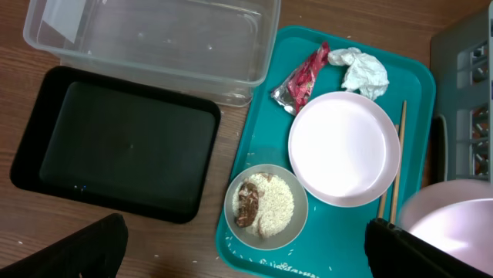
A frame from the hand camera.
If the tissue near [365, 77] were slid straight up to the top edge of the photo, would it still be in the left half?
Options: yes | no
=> no
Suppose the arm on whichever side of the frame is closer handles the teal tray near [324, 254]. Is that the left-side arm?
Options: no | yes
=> no
